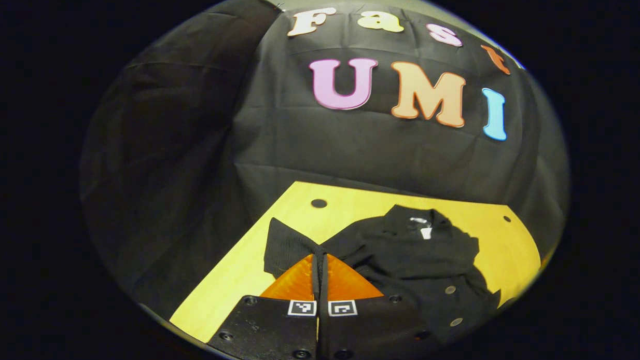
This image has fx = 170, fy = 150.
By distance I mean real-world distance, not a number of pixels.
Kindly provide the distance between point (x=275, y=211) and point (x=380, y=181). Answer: 497 millimetres
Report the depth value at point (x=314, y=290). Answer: 80 millimetres
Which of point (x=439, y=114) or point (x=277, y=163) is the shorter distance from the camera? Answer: Point (x=439, y=114)
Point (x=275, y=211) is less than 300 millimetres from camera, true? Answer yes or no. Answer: No
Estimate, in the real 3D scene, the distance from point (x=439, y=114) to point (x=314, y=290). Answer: 777 millimetres
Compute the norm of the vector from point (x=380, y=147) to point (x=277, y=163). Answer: 510 millimetres
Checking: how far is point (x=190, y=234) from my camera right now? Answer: 541 millimetres
